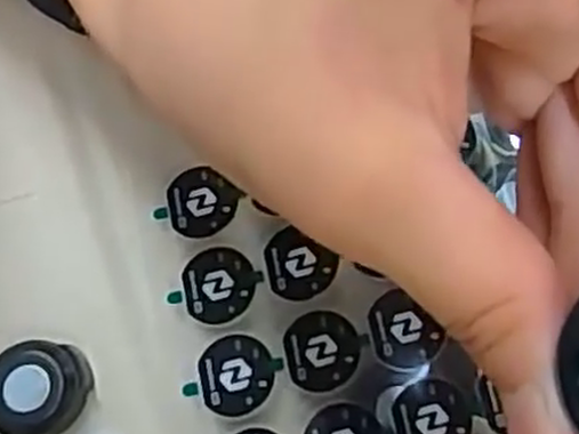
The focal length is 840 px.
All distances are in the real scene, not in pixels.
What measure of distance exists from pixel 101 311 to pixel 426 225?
0.647 ft

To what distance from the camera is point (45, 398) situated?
27.2 centimetres

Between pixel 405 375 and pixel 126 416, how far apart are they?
0.09 meters

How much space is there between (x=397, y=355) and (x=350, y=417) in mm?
23

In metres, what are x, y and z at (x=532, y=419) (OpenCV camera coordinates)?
(0.031, 0.026, 0.107)

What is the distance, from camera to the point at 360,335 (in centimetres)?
26.3

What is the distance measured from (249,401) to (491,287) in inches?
6.62

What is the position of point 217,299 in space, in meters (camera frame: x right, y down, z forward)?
(-0.022, 0.026, 0.275)

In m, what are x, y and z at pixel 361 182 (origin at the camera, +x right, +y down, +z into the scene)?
(0.009, -0.004, 0.107)

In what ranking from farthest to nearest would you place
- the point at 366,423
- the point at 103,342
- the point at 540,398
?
the point at 103,342, the point at 366,423, the point at 540,398

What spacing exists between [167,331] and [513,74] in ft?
0.62

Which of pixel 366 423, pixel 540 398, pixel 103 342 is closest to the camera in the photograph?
pixel 540 398

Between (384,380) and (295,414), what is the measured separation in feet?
0.09

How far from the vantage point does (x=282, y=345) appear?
268 millimetres

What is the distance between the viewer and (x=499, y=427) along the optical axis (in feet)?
0.82

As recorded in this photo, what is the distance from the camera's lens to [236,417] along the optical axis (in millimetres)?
264

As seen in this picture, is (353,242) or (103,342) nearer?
(353,242)

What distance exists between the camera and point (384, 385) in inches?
10.18

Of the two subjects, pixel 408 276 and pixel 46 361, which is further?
pixel 46 361

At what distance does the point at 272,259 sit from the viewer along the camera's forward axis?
0.28m

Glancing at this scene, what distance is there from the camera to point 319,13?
4.04 inches

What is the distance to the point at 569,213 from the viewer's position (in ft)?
0.38

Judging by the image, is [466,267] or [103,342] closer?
[466,267]
